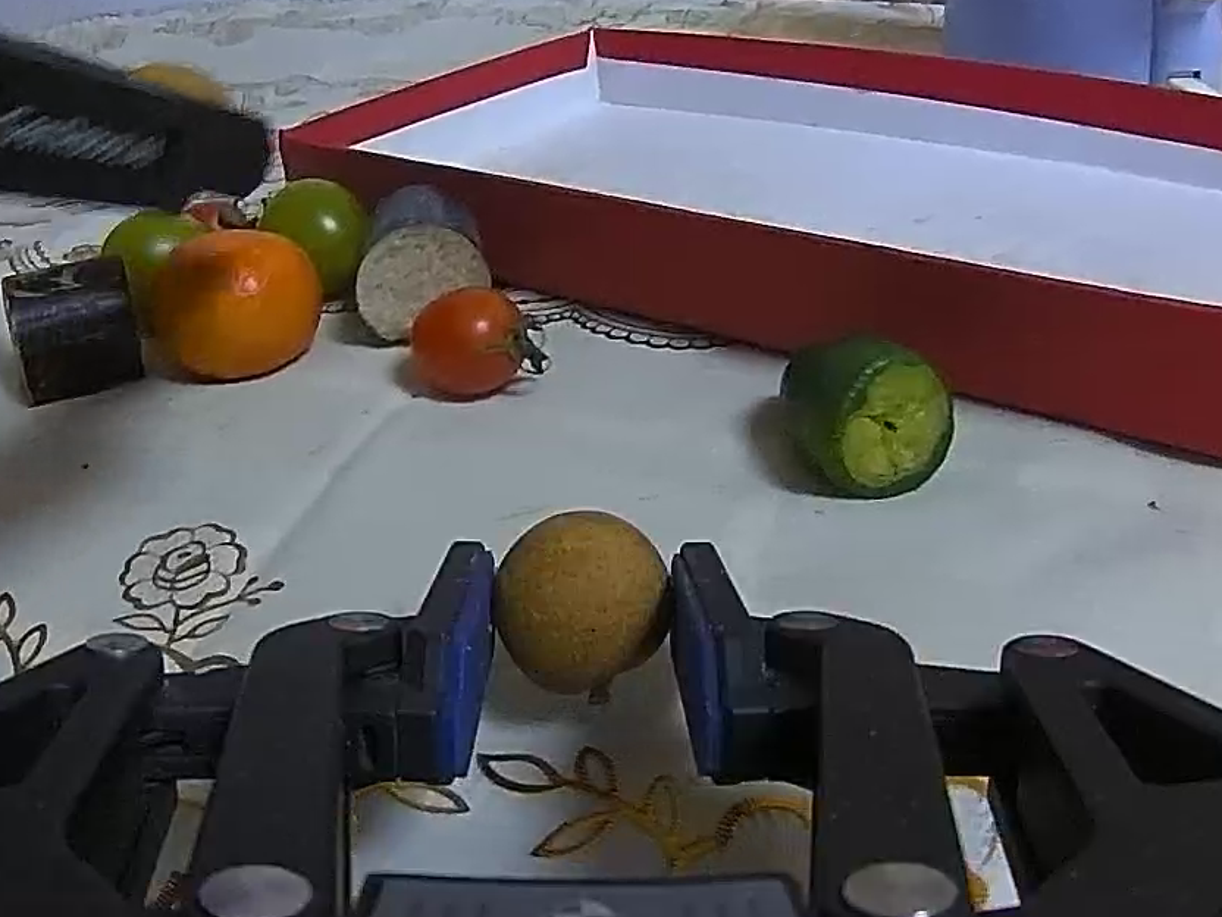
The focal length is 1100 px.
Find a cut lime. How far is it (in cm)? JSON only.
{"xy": [868, 418], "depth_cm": 20.5}
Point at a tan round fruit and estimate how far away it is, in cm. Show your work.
Pixel: (582, 601)
Endpoints: (572, 695), (588, 510)
Size in the image = sqrt((588 - 572)^2 + (695 - 510)^2) = 186 px
Real size ≈ 2.3 cm
Distance = focal length * real size / size in the image = 1100 * 2.3 / 186 = 13.6 cm
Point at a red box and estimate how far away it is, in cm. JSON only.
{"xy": [886, 287], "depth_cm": 23.7}
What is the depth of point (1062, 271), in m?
0.299
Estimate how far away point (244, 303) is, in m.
0.265
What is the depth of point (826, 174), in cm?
38.5
